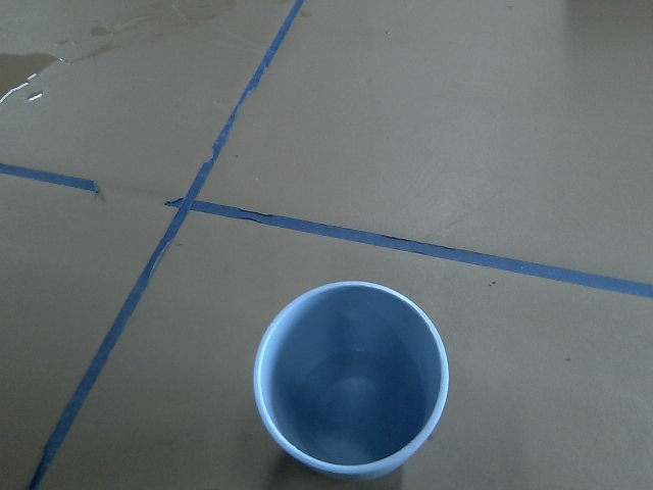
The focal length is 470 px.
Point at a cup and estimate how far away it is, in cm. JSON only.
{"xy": [352, 368], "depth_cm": 26.7}
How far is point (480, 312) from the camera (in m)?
0.309
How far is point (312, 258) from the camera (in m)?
0.341
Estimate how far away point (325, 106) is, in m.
0.429
